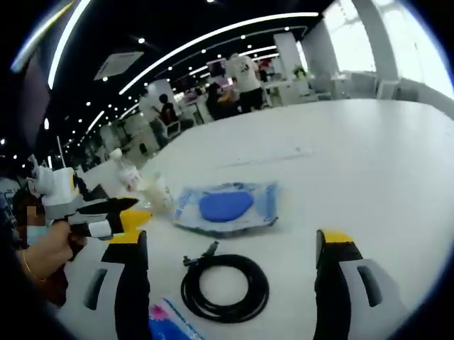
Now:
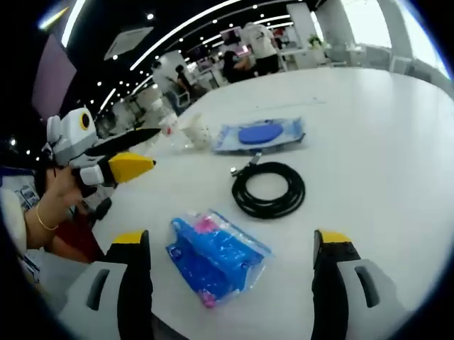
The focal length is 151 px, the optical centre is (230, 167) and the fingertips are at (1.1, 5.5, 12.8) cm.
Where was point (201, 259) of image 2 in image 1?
out of view
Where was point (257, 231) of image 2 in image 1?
[208, 332]
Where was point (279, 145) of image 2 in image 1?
[245, 229]
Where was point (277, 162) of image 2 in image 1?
[239, 255]
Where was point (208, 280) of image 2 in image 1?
out of view
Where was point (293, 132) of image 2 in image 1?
[265, 209]
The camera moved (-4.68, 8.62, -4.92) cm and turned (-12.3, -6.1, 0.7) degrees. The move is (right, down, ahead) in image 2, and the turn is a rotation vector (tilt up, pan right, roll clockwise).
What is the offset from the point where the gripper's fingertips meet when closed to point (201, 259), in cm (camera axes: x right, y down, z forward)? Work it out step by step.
Same point in image 1: out of view, so can't triangulate
Depth by eye ≈ 16.2 cm
Right of the camera ≈ -3.6 cm
Down from the camera ≈ 11.7 cm
Offset = (right, down, depth) − fingertips = (-3.6, 11.7, 16.2) − (1.1, 5.5, 12.8) = (-4.7, 6.2, 3.4) cm
Between the fingers? no
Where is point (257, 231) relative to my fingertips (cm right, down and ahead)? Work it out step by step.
Same point in image 1: (208, 332)
Lens distortion: too large to triangulate
Depth by eye ≈ 18.2 cm
Right of the camera ≈ 3.5 cm
Down from the camera ≈ 8.4 cm
Offset = (right, down, depth) − fingertips = (3.5, 8.4, 18.2) − (1.1, 5.5, 12.8) = (2.4, 2.9, 5.4) cm
Between the fingers? no
